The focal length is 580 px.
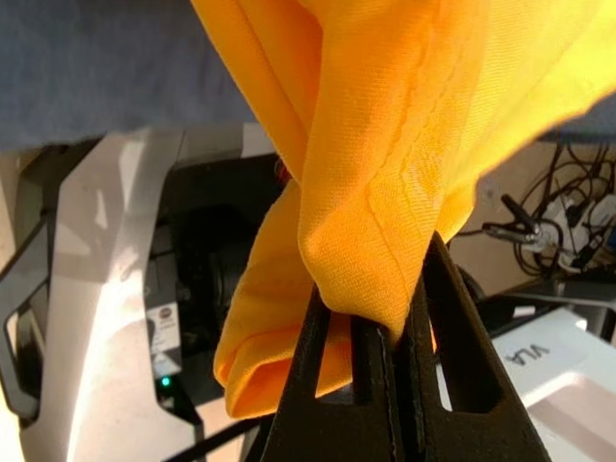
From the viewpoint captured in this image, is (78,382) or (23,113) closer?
(23,113)

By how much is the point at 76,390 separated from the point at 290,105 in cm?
54.5

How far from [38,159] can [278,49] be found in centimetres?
53.3

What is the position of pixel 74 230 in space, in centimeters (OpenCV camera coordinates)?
(-20.6, 0.0, 51.8)

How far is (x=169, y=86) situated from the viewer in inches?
7.62

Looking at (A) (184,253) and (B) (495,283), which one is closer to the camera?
(A) (184,253)

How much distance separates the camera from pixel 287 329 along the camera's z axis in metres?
0.130

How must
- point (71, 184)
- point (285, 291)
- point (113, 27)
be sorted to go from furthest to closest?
point (71, 184) → point (113, 27) → point (285, 291)

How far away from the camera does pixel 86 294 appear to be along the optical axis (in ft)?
1.776

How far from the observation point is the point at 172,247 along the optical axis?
0.604 metres

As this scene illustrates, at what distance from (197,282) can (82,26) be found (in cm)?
52.1

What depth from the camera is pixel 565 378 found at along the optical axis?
1.219 feet

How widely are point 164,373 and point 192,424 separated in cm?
8.1

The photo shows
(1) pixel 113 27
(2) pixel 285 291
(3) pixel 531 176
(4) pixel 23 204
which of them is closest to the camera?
(2) pixel 285 291

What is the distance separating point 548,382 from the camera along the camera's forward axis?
14.34 inches

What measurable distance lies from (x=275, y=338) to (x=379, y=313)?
0.037m

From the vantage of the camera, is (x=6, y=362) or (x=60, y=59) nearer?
(x=60, y=59)

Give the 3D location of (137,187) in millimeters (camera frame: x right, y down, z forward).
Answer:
(-152, -39, 524)

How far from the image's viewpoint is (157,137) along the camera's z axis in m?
0.520

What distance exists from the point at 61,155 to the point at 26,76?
0.385 metres

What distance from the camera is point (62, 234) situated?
51.6 centimetres

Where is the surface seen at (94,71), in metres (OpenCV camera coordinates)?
(-0.063, -0.047, 0.174)

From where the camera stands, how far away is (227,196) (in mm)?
601
